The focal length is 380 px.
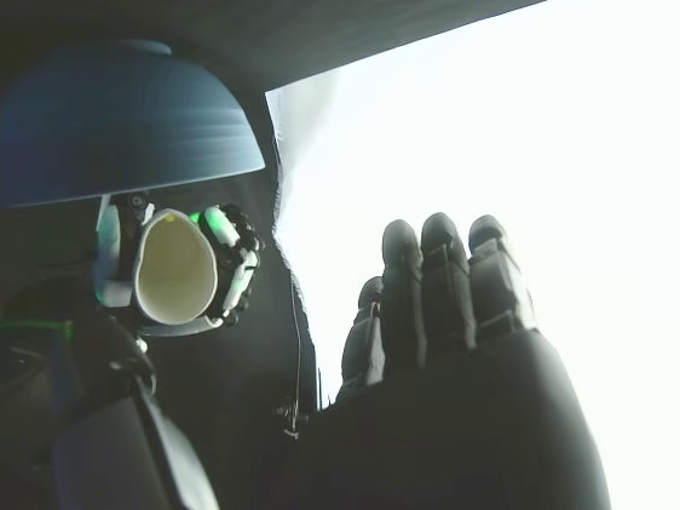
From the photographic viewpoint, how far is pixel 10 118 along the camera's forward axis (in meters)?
0.175

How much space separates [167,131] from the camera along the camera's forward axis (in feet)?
0.583

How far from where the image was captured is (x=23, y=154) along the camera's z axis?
0.556ft

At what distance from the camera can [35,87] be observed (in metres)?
0.174

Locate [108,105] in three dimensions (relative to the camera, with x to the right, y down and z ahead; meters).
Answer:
(-0.102, -0.066, 0.172)

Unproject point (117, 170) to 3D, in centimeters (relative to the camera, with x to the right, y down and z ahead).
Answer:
(-9.7, -3.7, 17.0)

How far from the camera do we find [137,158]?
17.2cm

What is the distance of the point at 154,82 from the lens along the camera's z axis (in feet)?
0.596

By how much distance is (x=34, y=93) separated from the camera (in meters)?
0.173

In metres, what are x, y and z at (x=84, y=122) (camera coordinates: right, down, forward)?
(-0.111, -0.057, 0.169)

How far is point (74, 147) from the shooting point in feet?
0.551

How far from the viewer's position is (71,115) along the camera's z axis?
0.169 metres
